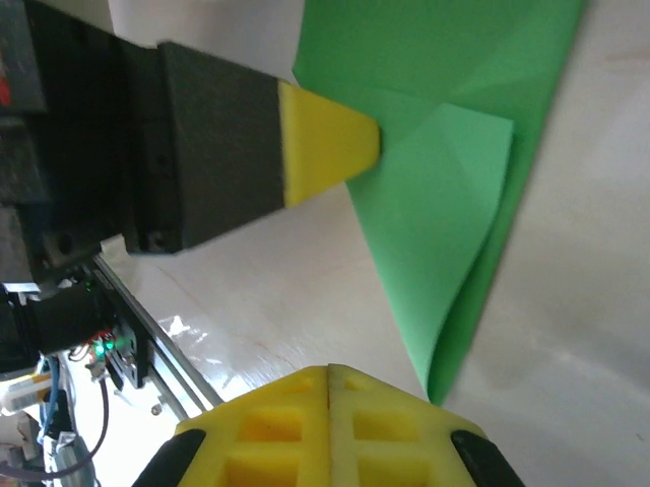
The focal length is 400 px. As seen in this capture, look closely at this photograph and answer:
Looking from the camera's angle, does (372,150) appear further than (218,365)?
No

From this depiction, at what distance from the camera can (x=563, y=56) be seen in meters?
0.094

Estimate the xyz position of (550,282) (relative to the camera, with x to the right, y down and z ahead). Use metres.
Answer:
(0.060, 0.010, 0.105)

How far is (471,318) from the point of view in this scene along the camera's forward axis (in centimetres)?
12.2

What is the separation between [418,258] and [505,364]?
41mm

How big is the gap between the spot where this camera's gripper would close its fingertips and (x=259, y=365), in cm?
13.6

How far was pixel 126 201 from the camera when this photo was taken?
0.121 meters

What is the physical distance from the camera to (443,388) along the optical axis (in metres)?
0.134

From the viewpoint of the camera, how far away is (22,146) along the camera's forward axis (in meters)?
0.089

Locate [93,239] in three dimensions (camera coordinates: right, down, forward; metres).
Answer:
(-0.068, -0.001, 0.117)

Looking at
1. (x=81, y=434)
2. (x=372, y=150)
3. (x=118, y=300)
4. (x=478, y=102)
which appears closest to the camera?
(x=478, y=102)

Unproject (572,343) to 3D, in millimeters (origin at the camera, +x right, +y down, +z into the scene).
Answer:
(65, 26, 104)

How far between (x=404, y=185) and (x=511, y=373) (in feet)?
0.217

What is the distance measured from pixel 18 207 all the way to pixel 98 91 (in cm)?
3.5

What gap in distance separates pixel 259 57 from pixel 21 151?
11.3 cm

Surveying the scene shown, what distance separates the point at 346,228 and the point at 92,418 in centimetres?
63.1

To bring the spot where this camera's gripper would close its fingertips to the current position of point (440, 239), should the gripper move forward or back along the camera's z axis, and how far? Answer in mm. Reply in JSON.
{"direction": "forward", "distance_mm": 32}

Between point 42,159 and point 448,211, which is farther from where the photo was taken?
point 448,211

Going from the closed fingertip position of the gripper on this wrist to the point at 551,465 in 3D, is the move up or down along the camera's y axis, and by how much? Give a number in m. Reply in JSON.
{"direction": "down", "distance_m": 0.030}

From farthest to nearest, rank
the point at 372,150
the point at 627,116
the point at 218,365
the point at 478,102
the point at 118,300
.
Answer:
the point at 118,300
the point at 218,365
the point at 372,150
the point at 478,102
the point at 627,116

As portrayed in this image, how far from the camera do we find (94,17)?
0.113 meters

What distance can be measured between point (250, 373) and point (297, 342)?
0.056m

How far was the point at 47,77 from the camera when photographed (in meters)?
0.087

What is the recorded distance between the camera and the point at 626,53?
86mm

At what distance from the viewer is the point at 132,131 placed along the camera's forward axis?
116mm

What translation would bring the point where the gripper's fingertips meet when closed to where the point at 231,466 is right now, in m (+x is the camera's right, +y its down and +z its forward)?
(-0.015, 0.000, -0.035)
